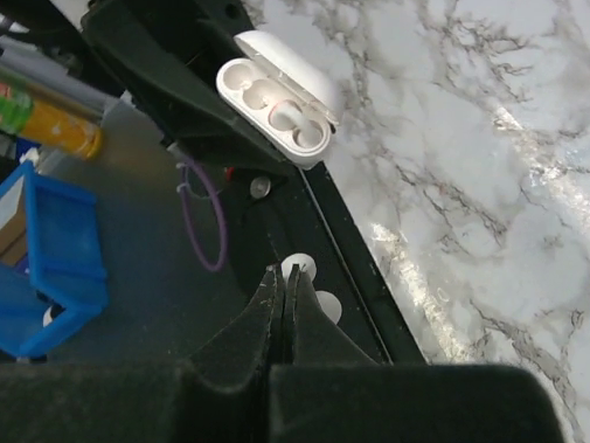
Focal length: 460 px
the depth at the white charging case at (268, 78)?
22.5 cm
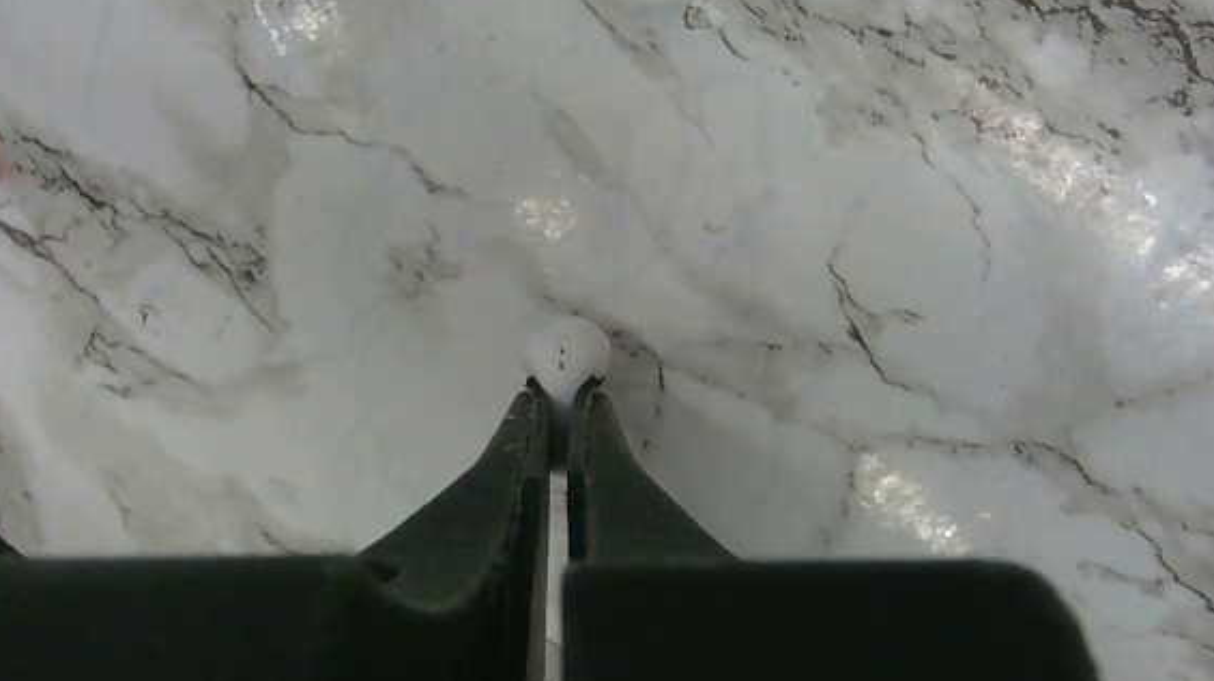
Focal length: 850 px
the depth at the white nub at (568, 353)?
16.6 cm
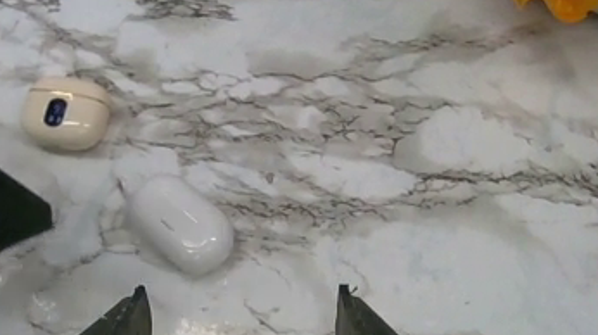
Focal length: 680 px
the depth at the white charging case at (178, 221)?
37.6 cm
